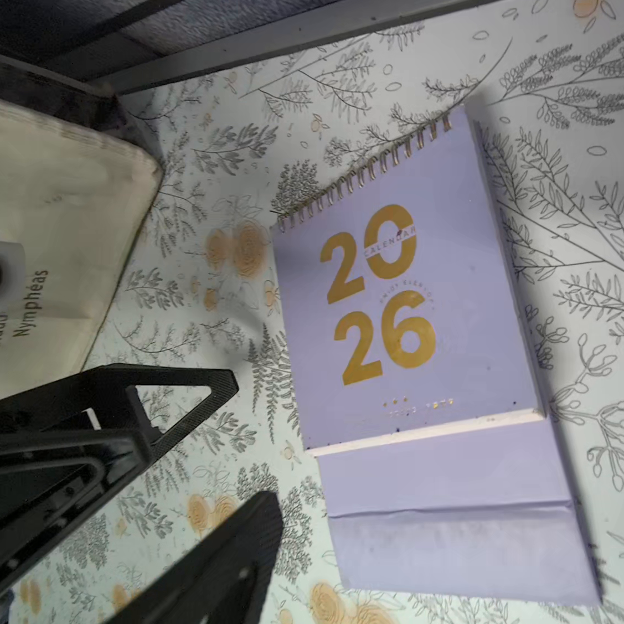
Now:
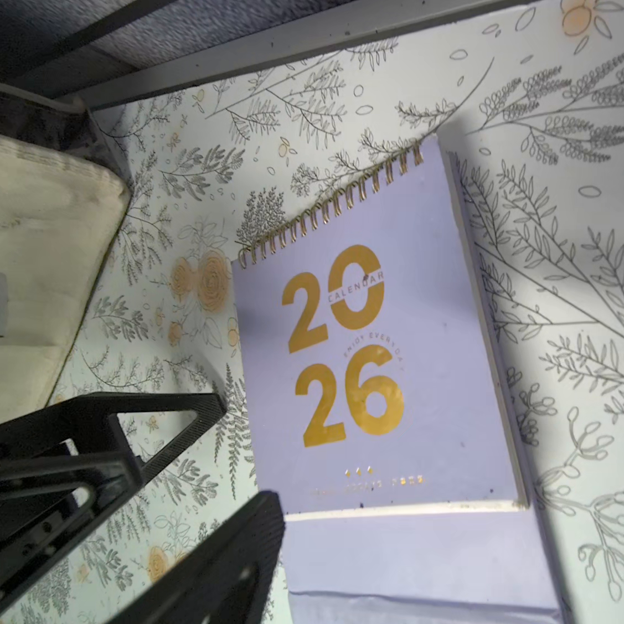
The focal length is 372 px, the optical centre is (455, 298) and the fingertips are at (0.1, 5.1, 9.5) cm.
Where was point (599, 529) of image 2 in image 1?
[605, 433]
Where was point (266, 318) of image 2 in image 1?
[305, 275]
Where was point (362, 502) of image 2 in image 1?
[398, 427]
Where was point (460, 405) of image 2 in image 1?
[487, 335]
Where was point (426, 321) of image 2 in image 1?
[456, 267]
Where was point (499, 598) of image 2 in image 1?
[520, 498]
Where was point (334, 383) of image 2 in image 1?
[370, 327]
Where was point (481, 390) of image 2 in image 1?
[505, 322]
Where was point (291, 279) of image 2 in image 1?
[329, 239]
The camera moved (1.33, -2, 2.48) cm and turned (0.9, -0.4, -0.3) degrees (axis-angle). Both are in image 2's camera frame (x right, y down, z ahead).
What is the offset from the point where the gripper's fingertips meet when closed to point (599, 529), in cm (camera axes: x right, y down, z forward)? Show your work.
In image 1: (605, 433)
Lens distortion: small
Without the rotation = (605, 433) rotated by (-0.9, 0.4, 0.3) degrees = (608, 441)
Shift in y = 441 - 529 = -88 px
Pixels from centre = 441 - 298 = 143 px
Depth = (focal length * move down - pixels from centre * move ahead) / shift = (372 * (-2) - 143 * 2.48) / (-88) = (-744 - 354.64) / (-88) = -1098.64 / (-88) = 12.5 cm
Right of the camera: about 4.8 cm
Down from the camera: about 7.2 cm
From the fingertips = (right, down, depth) - fingertips = (4.8, 7.2, 12.5) - (0.1, 5.1, 9.5) = (4.7, 2.1, 3.0) cm
Between the fingers? no
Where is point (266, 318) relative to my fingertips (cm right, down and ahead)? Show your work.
In image 1: (305, 275)
Lens distortion: small
Without the rotation = (305, 275) rotated by (-0.9, 0.4, 0.3) degrees = (308, 280)
Shift in x = 308 - 266 = 42 px
Pixels from centre = 308 - 455 = -147 px
Depth = (focal length * move right - pixels from centre * move ahead) / shift = (372 * 1.33 - (-147) * 2.48) / 42 = (494.76 - (-364.56)) / 42 = 859.32 / 42 = 20.5 cm
Right of the camera = (x - centre x) * depth / focal length = (266 - 455) * 20.5 / 372 = -10.4 cm
Down from the camera = (y - centre y) * depth / focal length = (318 - 298) * 20.5 / 372 = 1.1 cm
From the fingertips = (right, down, depth) - fingertips = (-10.4, 1.1, 20.5) - (0.1, 5.1, 9.5) = (-10.5, -4.0, 11.0) cm
Between the fingers? no
